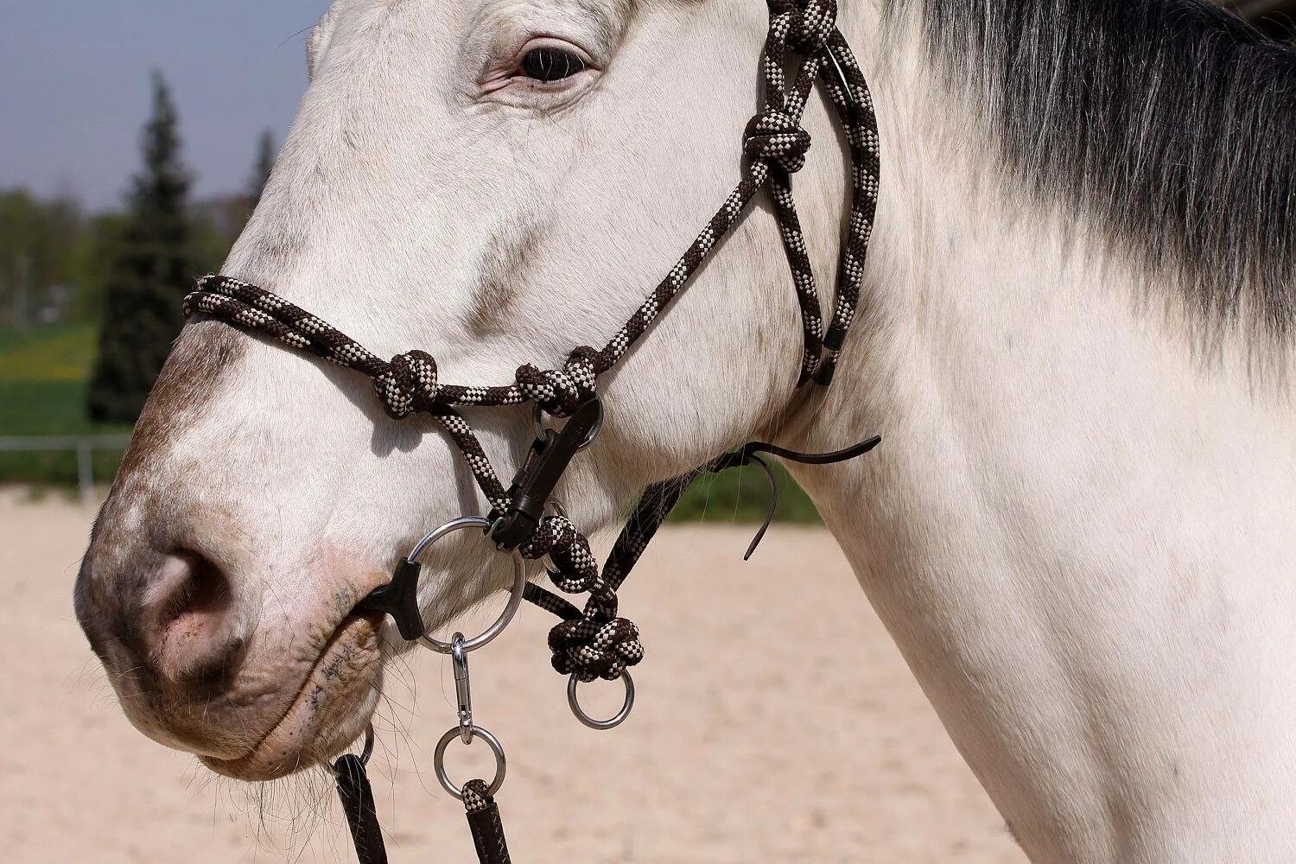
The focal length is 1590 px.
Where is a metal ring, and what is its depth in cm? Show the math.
Location: (512, 596)
Edge pixels: (460, 518), (486, 644)
Size in pixels = √((486 - 460)² + (644 - 518)²) = 129 px
True size ≈ 8.1 cm
Depth = focal length · true size / size in pixels = 1590 · 8.1 / 129 = 99.8 cm
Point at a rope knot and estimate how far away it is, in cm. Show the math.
Location: (560, 384)
Edge pixels: (523, 394), (595, 375)
Size in pixels = √((595 - 523)² + (394 - 375)²) = 74 px
True size ≈ 4.6 cm
Depth = focal length · true size / size in pixels = 1590 · 4.6 / 74 = 98.8 cm
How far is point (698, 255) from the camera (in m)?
0.971
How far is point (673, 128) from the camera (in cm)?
97.1
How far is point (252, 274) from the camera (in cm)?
94.0
